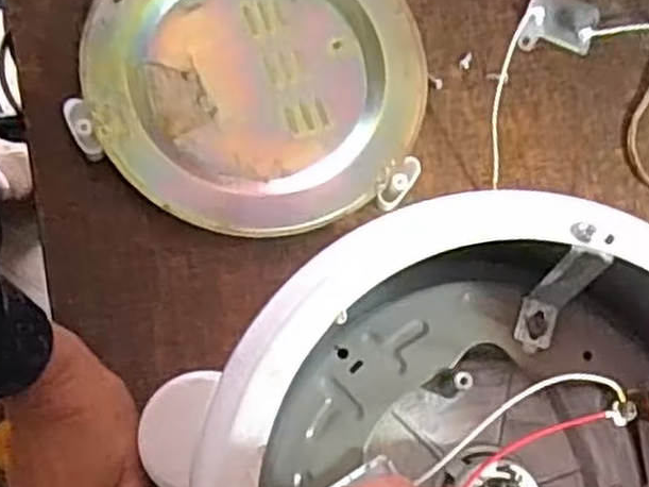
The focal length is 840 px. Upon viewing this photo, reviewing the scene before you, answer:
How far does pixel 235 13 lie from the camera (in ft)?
1.78

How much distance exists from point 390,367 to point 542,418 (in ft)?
0.26

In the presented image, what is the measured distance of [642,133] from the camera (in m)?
0.56

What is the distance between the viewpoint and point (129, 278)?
1.625ft

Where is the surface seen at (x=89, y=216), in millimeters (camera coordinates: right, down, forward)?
(-136, -14, 499)

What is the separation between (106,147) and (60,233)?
0.188 ft

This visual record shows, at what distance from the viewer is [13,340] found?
41.3cm

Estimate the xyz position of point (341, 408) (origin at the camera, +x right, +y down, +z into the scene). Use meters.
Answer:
(0.008, 0.072, 0.360)

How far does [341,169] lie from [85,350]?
0.610 ft

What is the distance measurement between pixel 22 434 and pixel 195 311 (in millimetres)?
118

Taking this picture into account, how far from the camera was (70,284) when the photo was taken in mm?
489

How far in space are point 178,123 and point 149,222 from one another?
0.06m

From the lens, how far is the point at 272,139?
526 mm

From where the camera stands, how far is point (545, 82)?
56.7cm

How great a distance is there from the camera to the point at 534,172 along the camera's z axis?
0.55 meters

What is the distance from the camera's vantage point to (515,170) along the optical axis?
1.792ft

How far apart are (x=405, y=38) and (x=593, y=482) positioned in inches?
11.79

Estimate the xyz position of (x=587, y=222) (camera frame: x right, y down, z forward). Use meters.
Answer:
(0.104, -0.008, 0.332)
